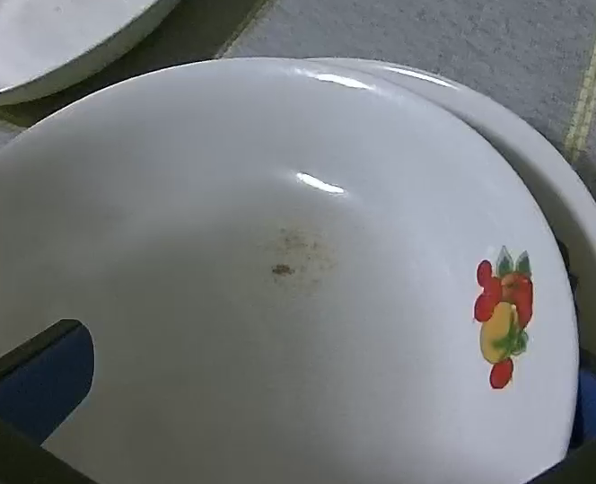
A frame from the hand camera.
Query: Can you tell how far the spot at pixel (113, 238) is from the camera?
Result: It's roughly 7.6 inches from the lens.
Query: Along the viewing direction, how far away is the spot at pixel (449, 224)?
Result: The camera is 6.1 inches from the spot at pixel (449, 224).
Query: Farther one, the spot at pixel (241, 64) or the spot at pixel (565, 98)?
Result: The spot at pixel (565, 98) is further away.
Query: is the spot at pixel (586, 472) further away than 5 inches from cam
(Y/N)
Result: N
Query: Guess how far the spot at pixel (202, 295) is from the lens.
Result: Its depth is about 7.2 inches.
